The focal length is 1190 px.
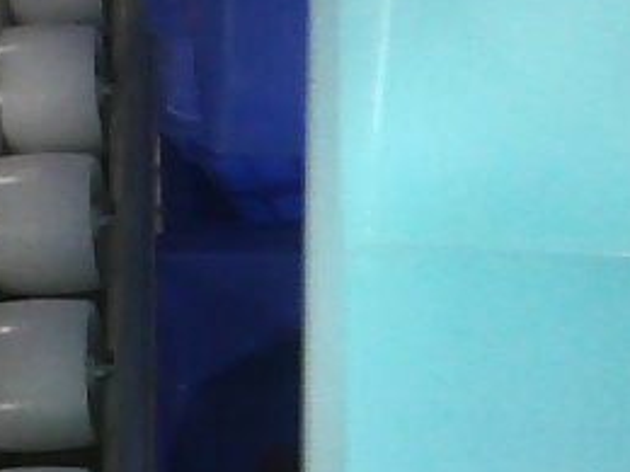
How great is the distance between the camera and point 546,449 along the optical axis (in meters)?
0.213

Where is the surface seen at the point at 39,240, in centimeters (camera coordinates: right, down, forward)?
(-6.1, 0.1, 26.7)

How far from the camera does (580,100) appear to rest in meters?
0.209

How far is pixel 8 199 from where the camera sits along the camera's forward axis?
27.1 centimetres

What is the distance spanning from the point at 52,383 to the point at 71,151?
0.080 metres

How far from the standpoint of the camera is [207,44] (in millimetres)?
276

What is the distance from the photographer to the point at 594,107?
21.0cm

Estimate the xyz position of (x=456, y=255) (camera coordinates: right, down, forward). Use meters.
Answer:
(0.027, 0.004, 0.233)

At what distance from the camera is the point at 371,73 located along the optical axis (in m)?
0.206

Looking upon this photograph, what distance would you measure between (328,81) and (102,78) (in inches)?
6.95

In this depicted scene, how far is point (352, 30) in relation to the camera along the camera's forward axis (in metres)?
0.198

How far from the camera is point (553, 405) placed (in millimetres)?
218

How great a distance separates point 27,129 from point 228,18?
0.225 ft

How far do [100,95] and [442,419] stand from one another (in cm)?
13.5

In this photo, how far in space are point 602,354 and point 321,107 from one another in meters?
0.105

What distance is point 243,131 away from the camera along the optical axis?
297 mm

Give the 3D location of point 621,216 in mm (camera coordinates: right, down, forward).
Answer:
(57, -4, 227)
